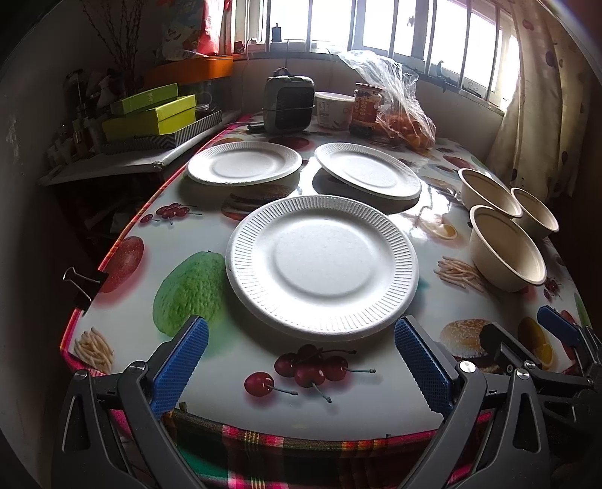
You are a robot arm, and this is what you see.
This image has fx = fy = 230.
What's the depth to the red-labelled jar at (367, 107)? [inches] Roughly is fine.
About 17 in from the camera.

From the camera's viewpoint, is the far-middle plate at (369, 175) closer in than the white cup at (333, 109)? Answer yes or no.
yes

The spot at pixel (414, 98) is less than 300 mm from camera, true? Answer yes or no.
no

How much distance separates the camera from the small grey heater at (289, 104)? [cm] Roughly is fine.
Roughly 41 cm.

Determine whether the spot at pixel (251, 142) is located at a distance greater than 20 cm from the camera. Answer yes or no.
yes

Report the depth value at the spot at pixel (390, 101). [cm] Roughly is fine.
Its depth is about 46 cm.

